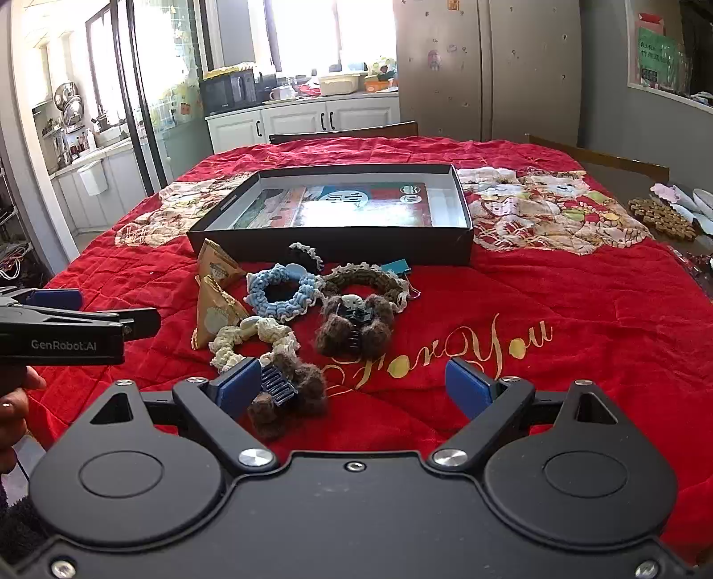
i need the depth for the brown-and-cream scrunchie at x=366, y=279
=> 30.8 centimetres
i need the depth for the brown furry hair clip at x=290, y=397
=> 19.0 centimetres
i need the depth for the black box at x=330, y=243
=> 33.4 centimetres
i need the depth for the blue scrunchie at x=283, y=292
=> 29.0 centimetres
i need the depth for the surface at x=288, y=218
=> 43.9 centimetres
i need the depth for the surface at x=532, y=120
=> 129.1 centimetres
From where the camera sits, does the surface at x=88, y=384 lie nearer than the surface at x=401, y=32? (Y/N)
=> Y
